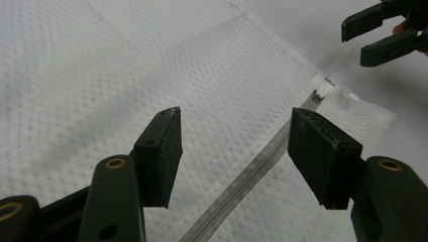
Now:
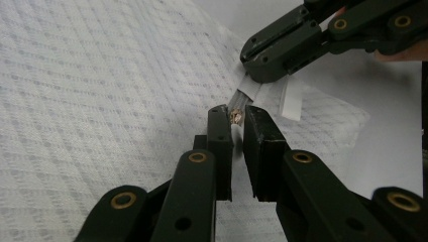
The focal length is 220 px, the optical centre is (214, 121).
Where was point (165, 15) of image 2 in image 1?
[277, 52]
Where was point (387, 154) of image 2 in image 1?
[410, 155]
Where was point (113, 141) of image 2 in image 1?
[256, 105]
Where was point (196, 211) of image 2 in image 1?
on the gripper
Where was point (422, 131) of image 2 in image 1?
out of view
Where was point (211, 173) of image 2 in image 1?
on the gripper
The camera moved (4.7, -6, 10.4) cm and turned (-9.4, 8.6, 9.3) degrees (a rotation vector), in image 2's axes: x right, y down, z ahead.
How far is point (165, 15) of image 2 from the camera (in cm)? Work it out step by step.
In image 1: (277, 52)
Lens distortion: small
Without the rotation = (277, 52) rotated by (9.4, -8.6, -9.3) degrees = (230, 5)
Shift in x = 230 − 165 = 65 px
Pixels from centre = 230 − 214 = 16 px
Depth = (focal length × move right − pixels from centre × move ahead) ÷ shift = (220 × 4.7 − 16 × 10.4) ÷ 65 = (1034 − 166.4) ÷ 65 = 867.6 ÷ 65 = 13.3 cm
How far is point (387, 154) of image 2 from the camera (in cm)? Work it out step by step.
In image 1: (410, 155)
Lens distortion: small
Without the rotation = (410, 155) rotated by (9.4, -8.6, -9.3) degrees = (357, 91)
Shift in y = 91 − 154 = -63 px
Pixels from centre = 91 − 121 = -30 px
Depth = (focal length × move down − pixels from centre × move ahead) ÷ shift = (220 × (-6) − (-30) × 10.4) ÷ (-63) = (-1320 − (-312)) ÷ (-63) = -1008 ÷ (-63) = 16.0 cm
